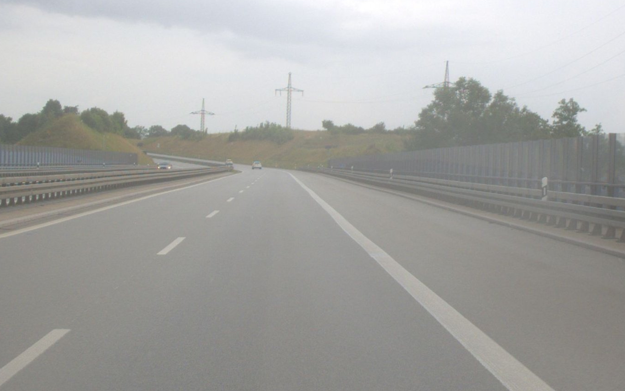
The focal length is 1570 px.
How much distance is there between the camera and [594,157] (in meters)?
40.7

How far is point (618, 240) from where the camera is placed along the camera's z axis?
2994 centimetres

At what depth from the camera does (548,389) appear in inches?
425

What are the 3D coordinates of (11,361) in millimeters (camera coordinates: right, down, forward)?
(-2292, 1251, 11974)

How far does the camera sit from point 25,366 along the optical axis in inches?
462

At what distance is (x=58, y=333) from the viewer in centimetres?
1397

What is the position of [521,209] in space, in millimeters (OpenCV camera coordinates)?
(5900, 386, 44473)

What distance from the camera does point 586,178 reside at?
138ft

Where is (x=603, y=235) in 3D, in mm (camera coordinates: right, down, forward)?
(5873, 803, 31883)

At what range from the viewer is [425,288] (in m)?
19.2

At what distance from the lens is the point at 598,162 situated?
40689mm

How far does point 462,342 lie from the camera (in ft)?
45.0
